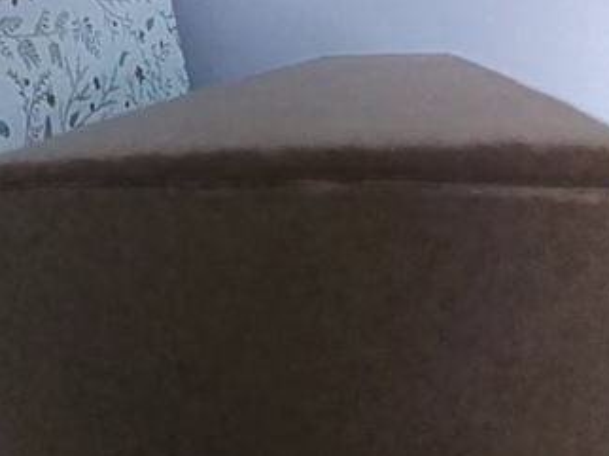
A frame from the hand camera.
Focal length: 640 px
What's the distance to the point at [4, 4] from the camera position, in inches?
About 15.3 in
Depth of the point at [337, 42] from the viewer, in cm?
About 76.7 cm
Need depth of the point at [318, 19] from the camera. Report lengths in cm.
About 76.0 cm
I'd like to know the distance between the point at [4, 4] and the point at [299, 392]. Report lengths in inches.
About 17.0 in
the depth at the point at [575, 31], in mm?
About 729 mm
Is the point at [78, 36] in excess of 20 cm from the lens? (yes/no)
Yes
